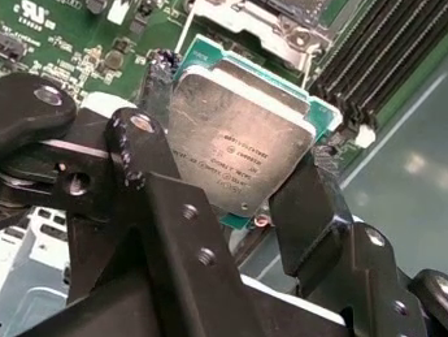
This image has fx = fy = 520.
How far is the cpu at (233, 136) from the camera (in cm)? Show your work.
Actual size: about 4.2 cm
Edges: (170, 99), (292, 171)
Apparent size = sqrt((292 - 170)^2 + (171 - 99)^2) = 142 px
Distance from the camera = focal length * actual size / apparent size = 520 * 4.2 / 142 = 15.4 cm
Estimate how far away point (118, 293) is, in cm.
7.7
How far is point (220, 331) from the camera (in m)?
0.069
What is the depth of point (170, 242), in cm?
8.1
